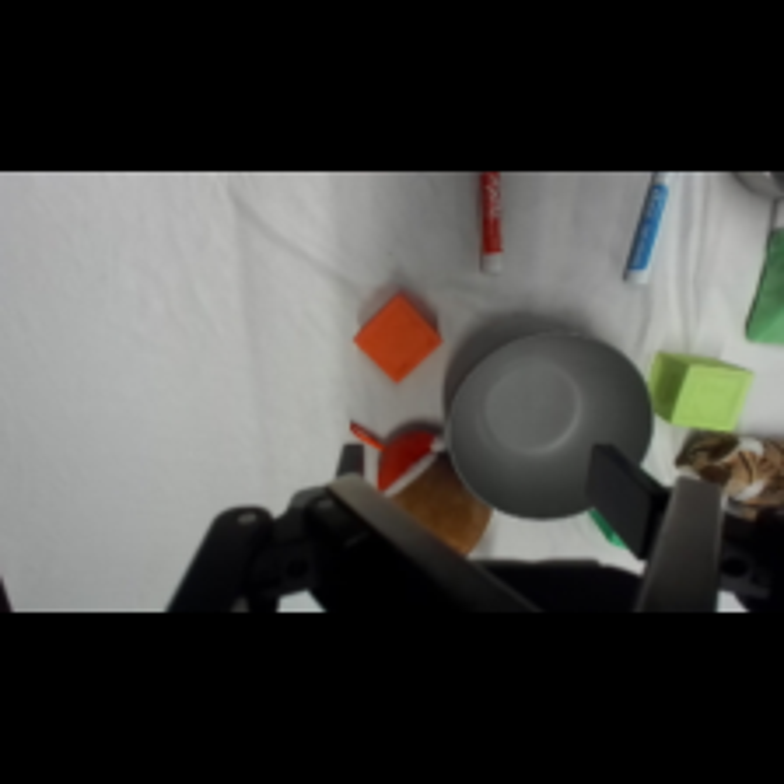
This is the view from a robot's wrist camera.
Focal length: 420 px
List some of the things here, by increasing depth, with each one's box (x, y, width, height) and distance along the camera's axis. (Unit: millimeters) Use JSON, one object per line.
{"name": "orange cube", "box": [354, 294, 87, 88], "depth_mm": 368}
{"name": "red marker", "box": [480, 172, 24, 101], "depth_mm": 372}
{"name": "light green cube", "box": [651, 354, 101, 76], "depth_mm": 373}
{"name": "blue marker", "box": [623, 172, 53, 112], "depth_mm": 379}
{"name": "brown round object", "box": [392, 455, 98, 101], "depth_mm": 401}
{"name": "brown patterned toy", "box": [676, 434, 108, 88], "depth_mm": 403}
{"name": "brown patterned toy", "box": [350, 424, 144, 132], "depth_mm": 412}
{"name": "gray bowl", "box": [448, 332, 203, 186], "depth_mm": 434}

